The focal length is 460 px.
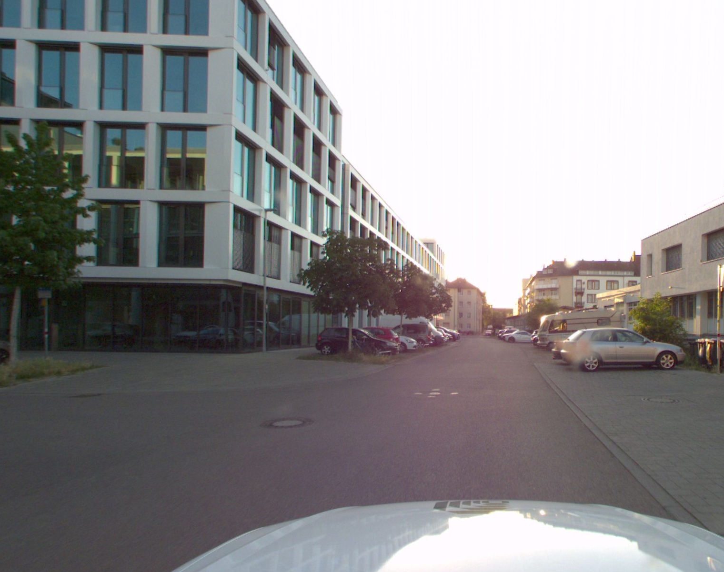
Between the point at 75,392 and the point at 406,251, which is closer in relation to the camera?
the point at 75,392

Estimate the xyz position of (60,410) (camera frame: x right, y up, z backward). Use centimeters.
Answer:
(-539, -233, -988)

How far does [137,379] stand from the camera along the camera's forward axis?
49.3 feet

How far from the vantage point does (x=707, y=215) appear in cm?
2417

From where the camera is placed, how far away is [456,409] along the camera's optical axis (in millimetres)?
8140

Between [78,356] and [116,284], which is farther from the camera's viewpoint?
[116,284]

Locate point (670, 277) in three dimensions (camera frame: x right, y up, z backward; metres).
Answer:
(21.19, 0.74, -28.22)

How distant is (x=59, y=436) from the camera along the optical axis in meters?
7.60

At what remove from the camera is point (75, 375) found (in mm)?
15862

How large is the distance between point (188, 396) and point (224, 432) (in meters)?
4.52

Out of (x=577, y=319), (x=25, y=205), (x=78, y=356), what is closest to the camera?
(x=25, y=205)

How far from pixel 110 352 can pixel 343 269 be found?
11810 mm

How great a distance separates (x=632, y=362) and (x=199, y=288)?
19.7 meters

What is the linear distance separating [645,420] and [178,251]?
834 inches

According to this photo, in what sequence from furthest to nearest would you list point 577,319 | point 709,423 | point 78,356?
point 577,319, point 78,356, point 709,423

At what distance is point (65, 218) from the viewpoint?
16473 mm

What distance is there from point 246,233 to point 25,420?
53.7ft

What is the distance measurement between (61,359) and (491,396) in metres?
17.5

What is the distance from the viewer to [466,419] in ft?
23.5

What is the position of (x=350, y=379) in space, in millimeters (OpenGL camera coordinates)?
(-255, -2796, -14173)

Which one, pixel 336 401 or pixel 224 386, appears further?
pixel 224 386

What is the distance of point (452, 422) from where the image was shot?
7011 mm

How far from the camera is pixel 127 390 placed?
13130 millimetres
